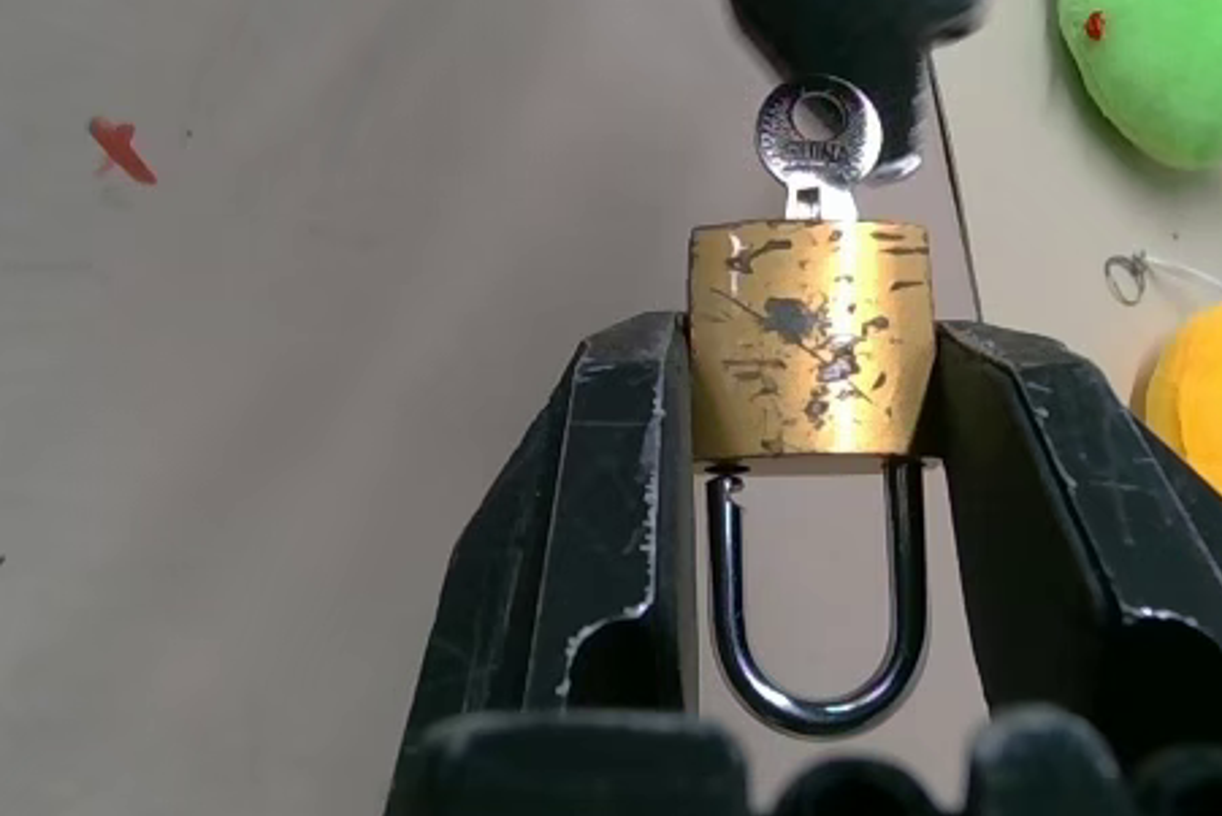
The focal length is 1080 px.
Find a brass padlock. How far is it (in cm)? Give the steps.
Pixel: (811, 302)
Opposite edges: (811, 82), (811, 736)
Span in pixels = 736 - 82 = 654 px
Real span: about 6.4 cm
Distance = focal length * real span / span in pixels = 1080 * 6.4 / 654 = 10.6 cm
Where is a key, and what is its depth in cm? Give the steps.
Pixel: (816, 126)
Opposite edges: (757, 147), (879, 147)
Span in pixels = 879 - 757 = 122 px
Real span: about 1.3 cm
Distance = focal length * real span / span in pixels = 1080 * 1.3 / 122 = 11.5 cm
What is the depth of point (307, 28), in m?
0.23
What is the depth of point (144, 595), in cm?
17.5
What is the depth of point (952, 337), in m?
0.10
